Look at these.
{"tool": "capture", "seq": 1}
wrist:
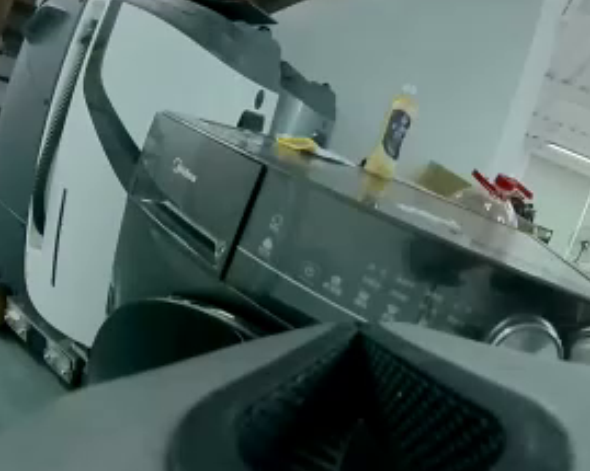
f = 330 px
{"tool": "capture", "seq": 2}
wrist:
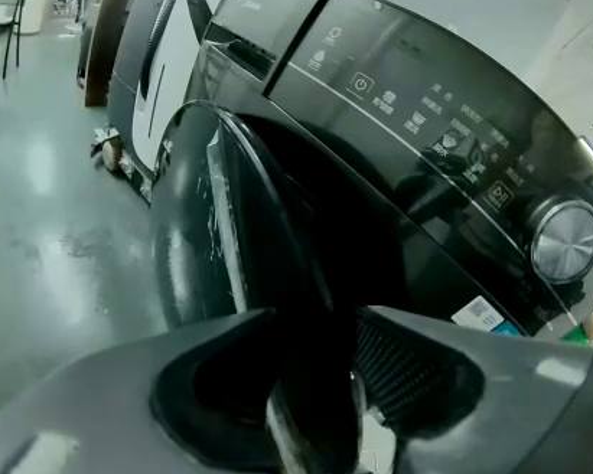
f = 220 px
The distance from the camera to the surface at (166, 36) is 39 cm.
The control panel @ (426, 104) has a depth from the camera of 12 cm.
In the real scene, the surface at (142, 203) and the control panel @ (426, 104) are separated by 100 cm, point to point.
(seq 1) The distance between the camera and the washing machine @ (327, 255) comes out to 30 cm.
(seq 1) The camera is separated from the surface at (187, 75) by 60 cm.
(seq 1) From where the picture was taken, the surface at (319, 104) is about 131 cm away.
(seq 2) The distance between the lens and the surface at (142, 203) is 80 cm.
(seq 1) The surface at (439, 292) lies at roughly 26 cm from the camera.
